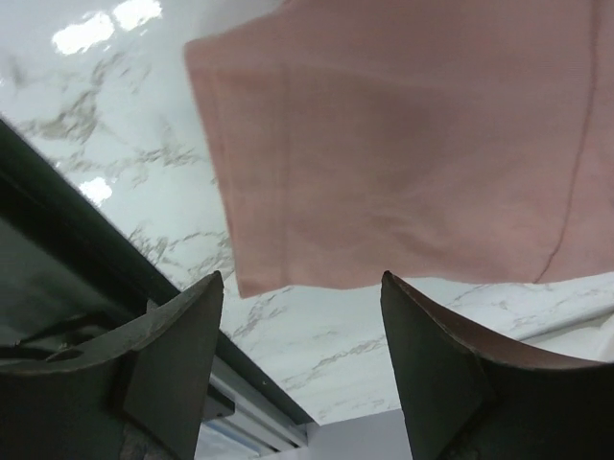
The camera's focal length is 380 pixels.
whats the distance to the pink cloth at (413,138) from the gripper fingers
7.9cm
